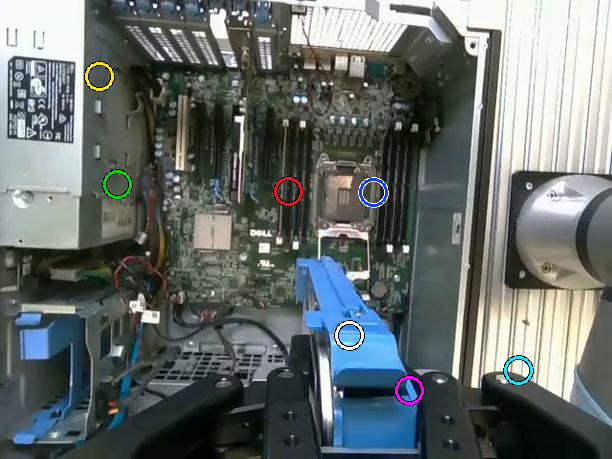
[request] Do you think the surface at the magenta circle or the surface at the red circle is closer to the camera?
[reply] The surface at the magenta circle is closest.
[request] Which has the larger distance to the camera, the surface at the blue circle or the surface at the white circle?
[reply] That's the surface at the blue circle.
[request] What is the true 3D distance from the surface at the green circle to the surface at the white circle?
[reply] Best guess: 34.4 cm.
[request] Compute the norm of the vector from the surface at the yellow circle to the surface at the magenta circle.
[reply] 35.7 cm
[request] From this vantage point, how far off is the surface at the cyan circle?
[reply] I'd estimate 53.9 cm.
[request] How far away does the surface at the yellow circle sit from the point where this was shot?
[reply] Around 33.0 cm.
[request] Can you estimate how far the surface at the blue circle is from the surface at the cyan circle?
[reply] They're about 33.8 cm apart.
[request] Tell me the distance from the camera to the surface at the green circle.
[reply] Depth: 37.9 cm.
